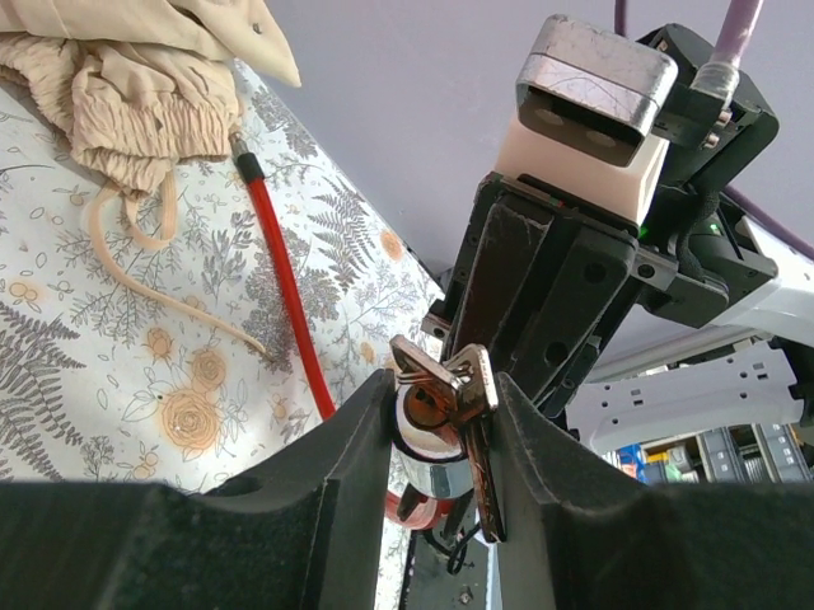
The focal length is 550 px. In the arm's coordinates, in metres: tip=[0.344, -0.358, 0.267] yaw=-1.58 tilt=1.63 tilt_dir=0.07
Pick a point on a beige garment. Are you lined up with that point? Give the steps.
Beige garment: at (139, 101)
Where the gripper would land, going straight down: (13, 579)
Error right in the image ≈ -0.094 m (measured parallel to the ground, though from here the point appears right of the landing spot)
Error up in the image ≈ 0.274 m
Image right, in the arm's axes = (cos(yaw), sin(yaw)) = (cos(-1.58), sin(-1.58)) = (-0.009, -1.000)
Image up, in the arm's axes = (-sin(yaw), cos(yaw)) = (1.000, -0.009)
Move = error right × image right + error up × image up = -0.094 × (-0.009, -1.000) + 0.274 × (1.000, -0.009) = (0.275, 0.092) m
Target = tip + move = (0.344, -0.358) + (0.275, 0.092) = (0.619, -0.266) m
Distance to move = √(0.275² + 0.092²) = 0.290 m
Lined up (within 0.02 m)? 0.290 ≥ 0.02, so no
